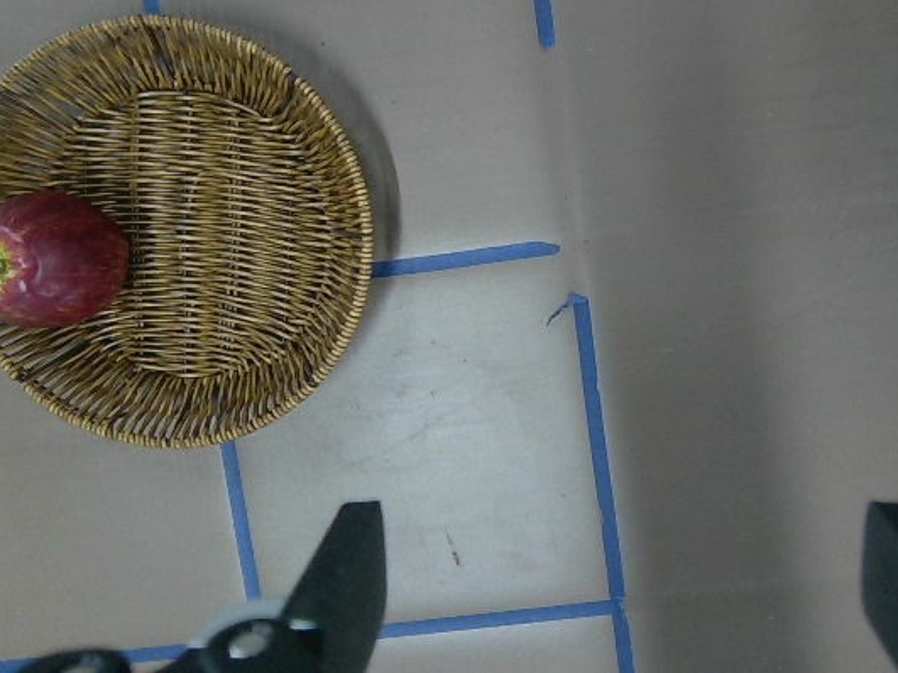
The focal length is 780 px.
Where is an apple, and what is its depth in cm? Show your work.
Location: (61, 251)
Edge pixels: (62, 193), (62, 325)
Size in pixels = 325 − 193 = 132 px
Actual size ≈ 7.7 cm
Distance from the camera = focal length × actual size / size in pixels = 780 × 7.7 / 132 = 45.5 cm
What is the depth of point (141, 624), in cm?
51.0
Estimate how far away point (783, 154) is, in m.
0.477
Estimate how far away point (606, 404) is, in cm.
49.1
